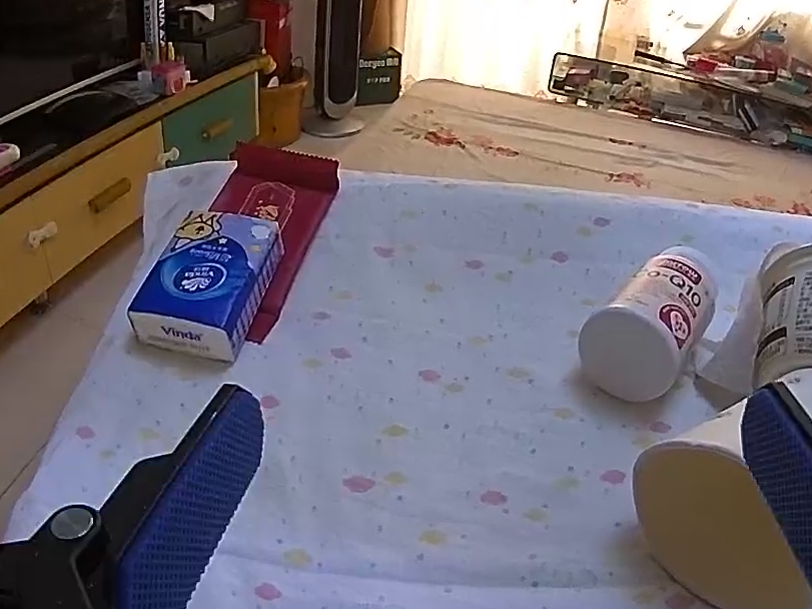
**Question:** Counting sideways only, which of the white pill bottle located at x=637, y=344 or the blue tissue pack sits farther from the left side of the frame?
A: the blue tissue pack B: the white pill bottle
**Answer:** B

**Question:** If you cut out the blue tissue pack and the white pill bottle located at x=637, y=344 and pasted them in a row reversing their left-to-right order, which would be leftmost, the white pill bottle located at x=637, y=344 or the blue tissue pack?
A: the blue tissue pack B: the white pill bottle
**Answer:** B

